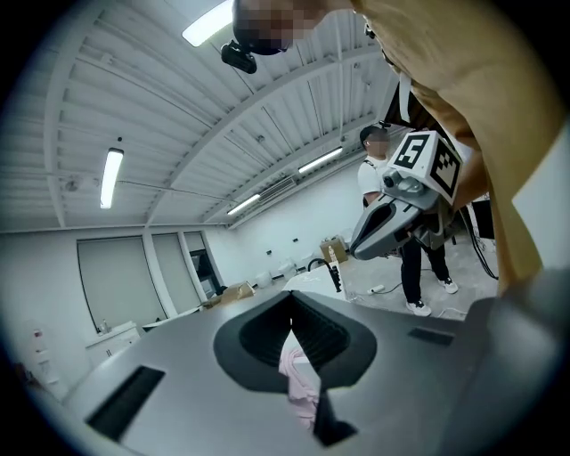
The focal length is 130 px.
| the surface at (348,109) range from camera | 2.057 metres |
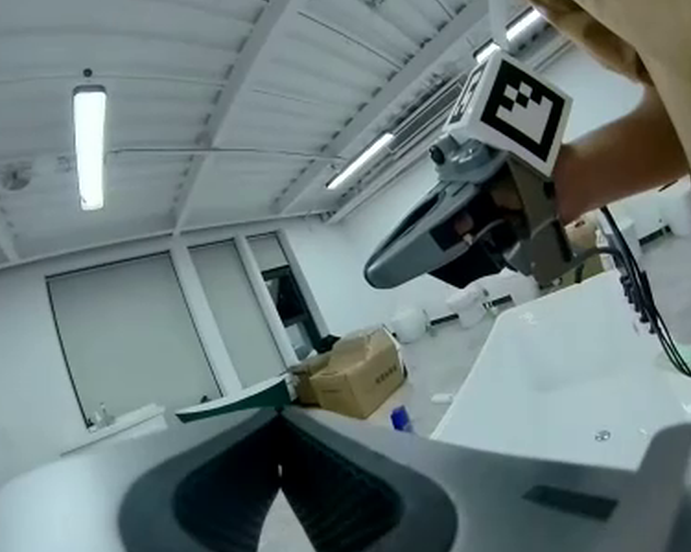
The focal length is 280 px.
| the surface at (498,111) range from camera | 0.155 metres |
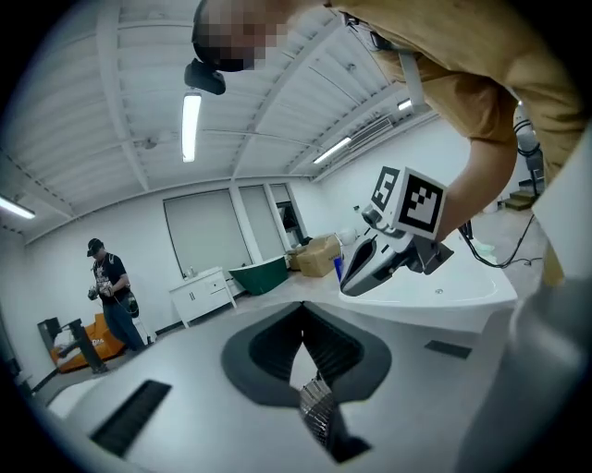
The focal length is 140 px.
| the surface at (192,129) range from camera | 1.209 metres |
